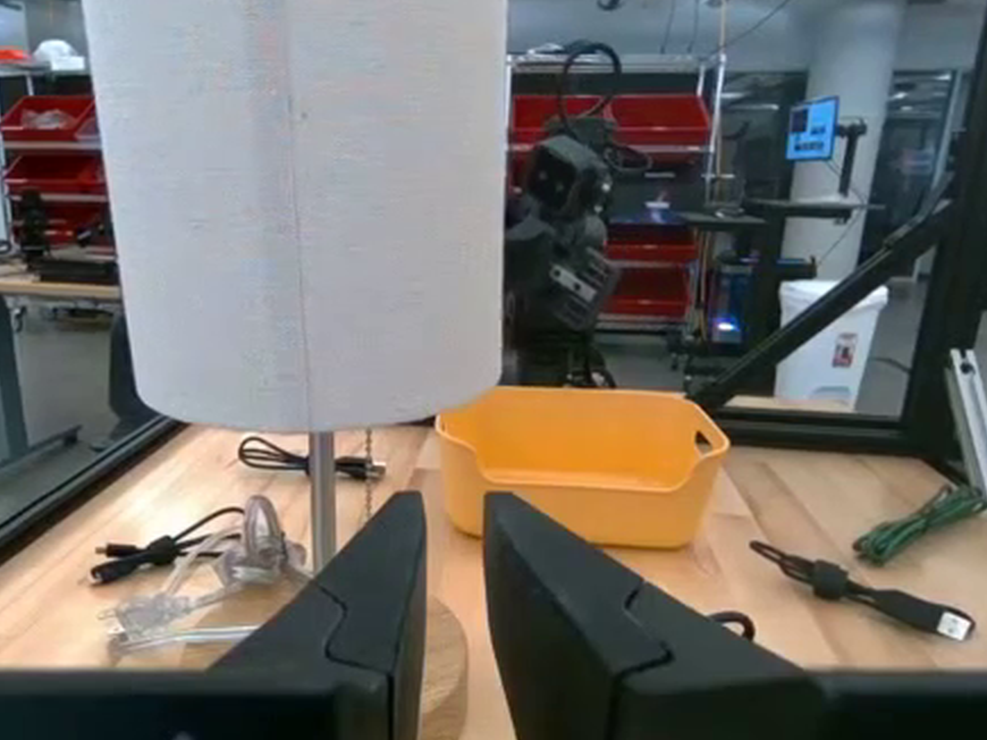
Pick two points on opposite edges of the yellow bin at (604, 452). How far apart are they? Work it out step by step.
True size ≈ 18.9 cm
Edges: (442, 461), (718, 471)
Apparent size = √((718 - 442)² + (471 - 461)²) = 276 px
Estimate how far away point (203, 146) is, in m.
0.23
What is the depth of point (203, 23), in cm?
21.9
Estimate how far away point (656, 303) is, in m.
4.77
